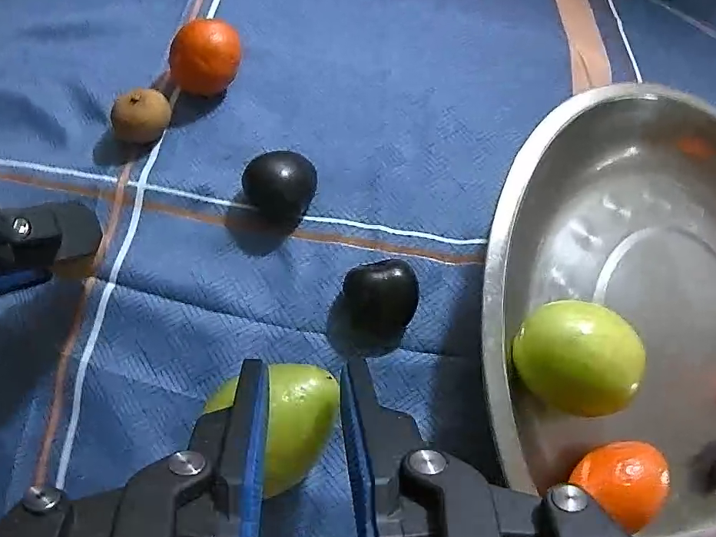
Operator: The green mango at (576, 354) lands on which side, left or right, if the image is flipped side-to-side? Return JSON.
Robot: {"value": "left"}
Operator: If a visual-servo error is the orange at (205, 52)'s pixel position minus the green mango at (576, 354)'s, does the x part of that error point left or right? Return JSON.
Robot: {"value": "left"}
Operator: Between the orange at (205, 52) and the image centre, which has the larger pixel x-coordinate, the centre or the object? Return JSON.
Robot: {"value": "the centre"}
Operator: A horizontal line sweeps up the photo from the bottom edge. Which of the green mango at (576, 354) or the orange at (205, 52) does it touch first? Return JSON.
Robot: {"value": "the green mango"}
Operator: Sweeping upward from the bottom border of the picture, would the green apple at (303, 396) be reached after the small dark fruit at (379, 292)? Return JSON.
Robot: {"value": "no"}
